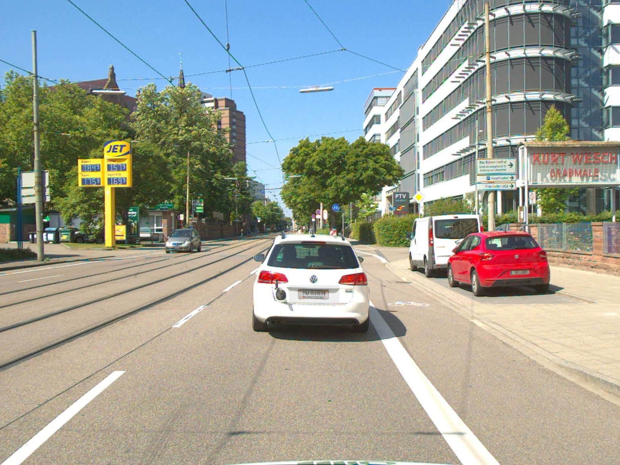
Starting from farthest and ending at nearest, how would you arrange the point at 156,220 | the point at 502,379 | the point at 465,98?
the point at 156,220
the point at 465,98
the point at 502,379

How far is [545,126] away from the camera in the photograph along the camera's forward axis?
144 feet

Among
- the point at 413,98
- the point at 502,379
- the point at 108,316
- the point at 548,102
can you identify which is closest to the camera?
the point at 502,379

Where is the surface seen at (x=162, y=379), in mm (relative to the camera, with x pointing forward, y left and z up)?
(6426, 1512, -1437)

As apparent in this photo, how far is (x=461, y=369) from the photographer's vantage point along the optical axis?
22.8ft

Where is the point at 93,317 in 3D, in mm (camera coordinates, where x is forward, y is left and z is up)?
(10783, 3722, -1393)

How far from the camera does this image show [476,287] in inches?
596

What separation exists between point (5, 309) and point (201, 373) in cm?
754

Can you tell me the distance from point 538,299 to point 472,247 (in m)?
2.89

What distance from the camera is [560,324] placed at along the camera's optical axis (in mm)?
9621

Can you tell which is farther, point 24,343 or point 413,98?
point 413,98

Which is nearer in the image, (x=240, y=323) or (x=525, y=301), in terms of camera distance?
(x=240, y=323)

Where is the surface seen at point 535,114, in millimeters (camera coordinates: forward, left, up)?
(46873, -16948, 8465)

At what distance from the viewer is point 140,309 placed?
11.9 meters

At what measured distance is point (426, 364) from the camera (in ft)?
23.5

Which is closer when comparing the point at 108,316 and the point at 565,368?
the point at 565,368

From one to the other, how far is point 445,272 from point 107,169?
37.4m

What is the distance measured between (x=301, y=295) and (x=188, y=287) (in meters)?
8.50

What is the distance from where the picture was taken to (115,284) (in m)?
17.1

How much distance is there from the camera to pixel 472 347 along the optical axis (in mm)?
8212

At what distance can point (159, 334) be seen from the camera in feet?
29.3

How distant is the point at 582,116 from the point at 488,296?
4368cm

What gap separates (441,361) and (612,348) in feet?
7.16
